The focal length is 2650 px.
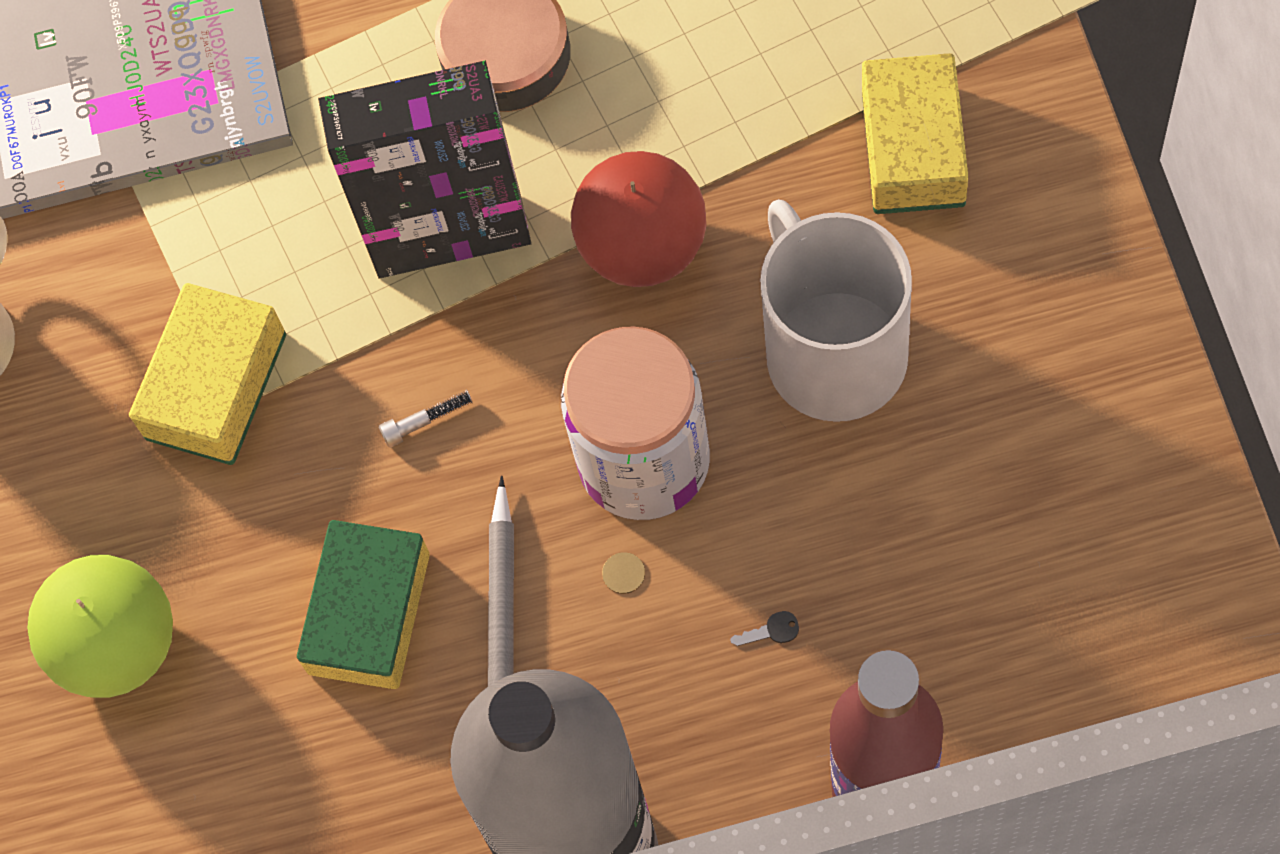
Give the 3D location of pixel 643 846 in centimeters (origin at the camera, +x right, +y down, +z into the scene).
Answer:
(0.2, 22.8, 144.0)

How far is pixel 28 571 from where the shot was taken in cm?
162.2

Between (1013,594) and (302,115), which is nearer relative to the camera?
(1013,594)

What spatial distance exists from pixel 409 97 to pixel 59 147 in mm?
307

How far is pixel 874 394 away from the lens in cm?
159.3

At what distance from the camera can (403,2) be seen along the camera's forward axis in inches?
68.92

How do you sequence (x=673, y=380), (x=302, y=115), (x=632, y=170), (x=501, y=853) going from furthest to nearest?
(x=302, y=115) → (x=632, y=170) → (x=673, y=380) → (x=501, y=853)

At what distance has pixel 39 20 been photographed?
174.7cm

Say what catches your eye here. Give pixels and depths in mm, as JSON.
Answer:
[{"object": "bolt", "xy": [420, 419], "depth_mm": 1626}, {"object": "bottle", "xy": [883, 726], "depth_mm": 1344}]

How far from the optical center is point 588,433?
59.01 inches

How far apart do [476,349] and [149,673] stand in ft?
0.94

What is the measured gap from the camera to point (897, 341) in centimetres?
154.9

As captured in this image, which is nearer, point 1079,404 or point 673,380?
point 673,380

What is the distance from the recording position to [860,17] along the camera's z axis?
1.72m

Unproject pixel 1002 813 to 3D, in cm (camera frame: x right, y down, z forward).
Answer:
(14.6, 15.6, 107.1)

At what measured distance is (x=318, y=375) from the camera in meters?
1.66

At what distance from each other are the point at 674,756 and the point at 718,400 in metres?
0.23

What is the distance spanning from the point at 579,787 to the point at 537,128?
0.56 metres
